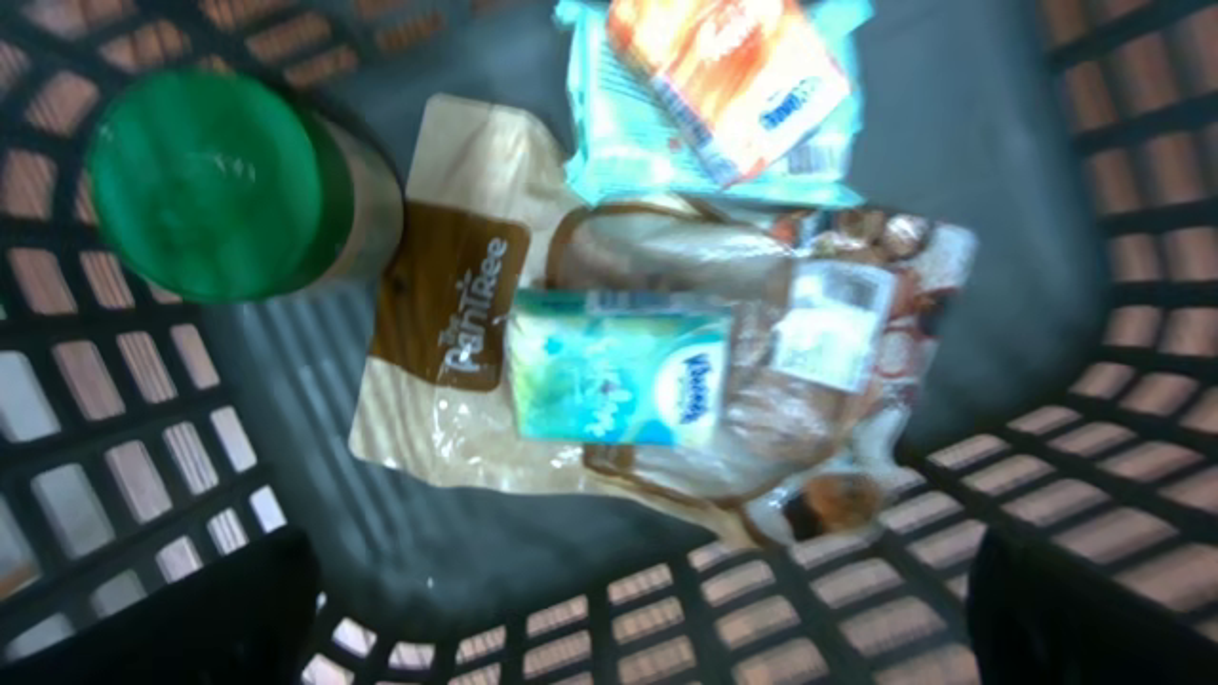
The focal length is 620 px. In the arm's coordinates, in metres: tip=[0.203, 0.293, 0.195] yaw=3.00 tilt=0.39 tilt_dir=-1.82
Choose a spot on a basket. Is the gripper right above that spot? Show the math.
Basket: pixel (158, 389)
Going straight down, the gripper lands at: (591, 416)
Offset right in the picture ≈ -0.151 m
Offset up in the picture ≈ 0.008 m
Picture right, in the arm's axes = (cos(yaw), sin(yaw)) = (cos(3.00), sin(3.00)) = (-0.990, 0.141)
Picture up, in the arm's axes = (-sin(yaw), cos(yaw)) = (-0.141, -0.990)
Move = offset right × picture right + offset up × picture up = -0.151 × (-0.990, 0.141) + 0.008 × (-0.141, -0.990) = (0.148, -0.029) m
Goal = tip + move = (0.203, 0.293) + (0.148, -0.029) = (0.351, 0.264) m
Distance to move = √(0.148² + (-0.029)²) = 0.151 m
Lined up (within 0.02 m)? 0.151 ≥ 0.02, so no
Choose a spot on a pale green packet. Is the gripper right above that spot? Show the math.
Pale green packet: pixel (636, 160)
Going straight down, the gripper lands at: (591, 416)
Offset right in the picture ≈ 0.017 m
Offset up in the picture ≈ 0.093 m
Picture right, in the arm's axes = (cos(yaw), sin(yaw)) = (cos(3.00), sin(3.00)) = (-0.990, 0.141)
Picture up, in the arm's axes = (-sin(yaw), cos(yaw)) = (-0.141, -0.990)
Move = offset right × picture right + offset up × picture up = 0.017 × (-0.990, 0.141) + 0.093 × (-0.141, -0.990) = (-0.030, -0.090) m
Goal = tip + move = (0.203, 0.293) + (-0.030, -0.090) = (0.173, 0.203) m
Distance to move = √((-0.030)² + (-0.090)²) = 0.095 m
Lined up (within 0.02 m)? 0.095 ≥ 0.02, so no
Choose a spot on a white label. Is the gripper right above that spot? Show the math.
White label: pixel (830, 326)
Going straight down, the gripper lands at: (591, 416)
Offset right in the picture ≈ 0.093 m
Offset up in the picture ≈ 0.032 m
Picture right, in the arm's axes = (cos(yaw), sin(yaw)) = (cos(3.00), sin(3.00)) = (-0.990, 0.141)
Picture up, in the arm's axes = (-sin(yaw), cos(yaw)) = (-0.141, -0.990)
Move = offset right × picture right + offset up × picture up = 0.093 × (-0.990, 0.141) + 0.032 × (-0.141, -0.990) = (-0.097, -0.019) m
Goal = tip + move = (0.203, 0.293) + (-0.097, -0.019) = (0.106, 0.274) m
Distance to move = √((-0.097)² + (-0.019)²) = 0.099 m
Lined up (within 0.02 m)? 0.099 ≥ 0.02, so no
